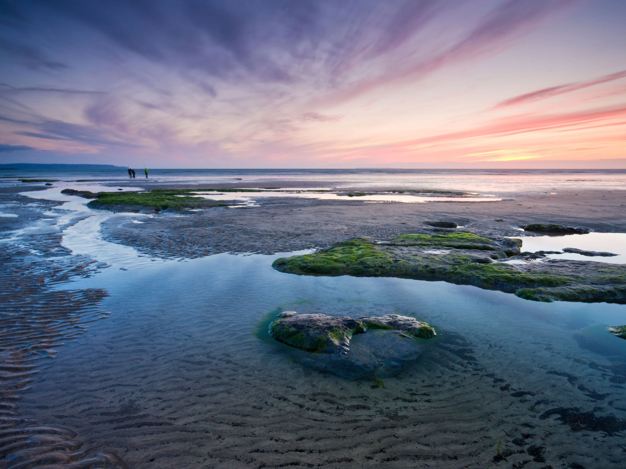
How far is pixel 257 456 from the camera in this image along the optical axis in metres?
3.75

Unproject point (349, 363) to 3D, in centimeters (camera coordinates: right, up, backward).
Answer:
(65, -228, -555)

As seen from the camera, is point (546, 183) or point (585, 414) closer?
point (585, 414)

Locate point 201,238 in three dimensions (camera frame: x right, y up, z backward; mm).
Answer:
(-5463, -172, -15375)

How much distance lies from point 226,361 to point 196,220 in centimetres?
1592

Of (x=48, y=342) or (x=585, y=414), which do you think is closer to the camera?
(x=585, y=414)

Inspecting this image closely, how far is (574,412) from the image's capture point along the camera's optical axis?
14.5 ft

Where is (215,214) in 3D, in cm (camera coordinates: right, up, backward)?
(-701, 141, -2242)

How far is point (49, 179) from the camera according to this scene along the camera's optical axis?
236 feet

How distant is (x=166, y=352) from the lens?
233 inches

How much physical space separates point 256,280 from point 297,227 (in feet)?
27.1

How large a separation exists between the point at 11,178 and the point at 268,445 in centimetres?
10736

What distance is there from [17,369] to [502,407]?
7.81m

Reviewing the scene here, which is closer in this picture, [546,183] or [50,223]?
[50,223]

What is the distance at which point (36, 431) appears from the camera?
402cm

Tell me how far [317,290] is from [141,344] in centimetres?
456

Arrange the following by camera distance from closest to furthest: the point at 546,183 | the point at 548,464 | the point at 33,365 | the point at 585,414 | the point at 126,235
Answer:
the point at 548,464
the point at 585,414
the point at 33,365
the point at 126,235
the point at 546,183

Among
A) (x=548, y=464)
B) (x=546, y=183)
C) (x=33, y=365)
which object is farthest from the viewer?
(x=546, y=183)

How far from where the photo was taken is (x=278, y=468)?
11.8ft

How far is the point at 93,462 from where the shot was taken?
3631 millimetres

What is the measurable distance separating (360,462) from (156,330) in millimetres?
5025

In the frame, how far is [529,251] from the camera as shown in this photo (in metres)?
12.8

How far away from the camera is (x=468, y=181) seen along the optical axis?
67.5 metres
